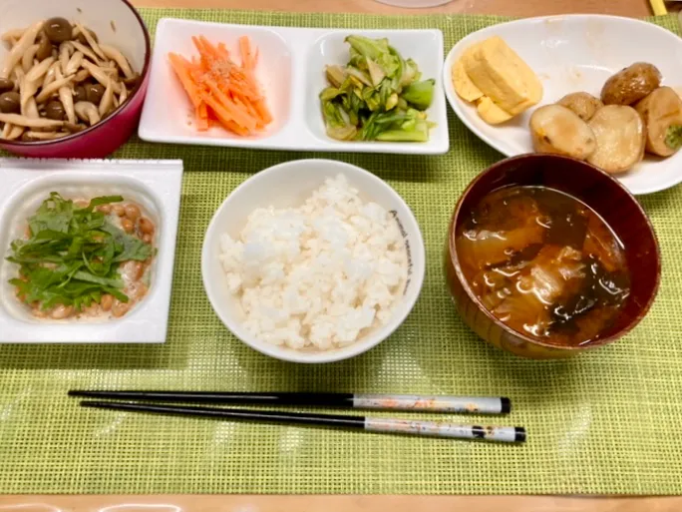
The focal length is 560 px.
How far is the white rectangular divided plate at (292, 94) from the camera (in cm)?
36.6
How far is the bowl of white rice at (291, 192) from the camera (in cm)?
28.8
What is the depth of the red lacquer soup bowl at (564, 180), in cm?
27.6
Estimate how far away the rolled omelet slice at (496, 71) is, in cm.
35.3
